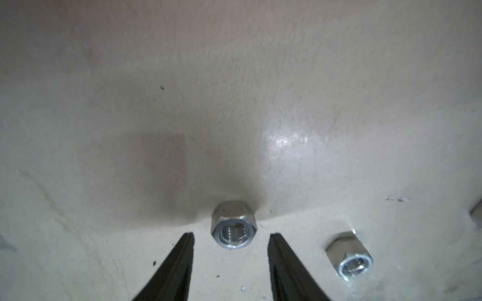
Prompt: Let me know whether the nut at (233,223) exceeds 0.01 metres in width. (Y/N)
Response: Y

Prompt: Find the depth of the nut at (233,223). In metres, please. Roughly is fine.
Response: 0.09 metres

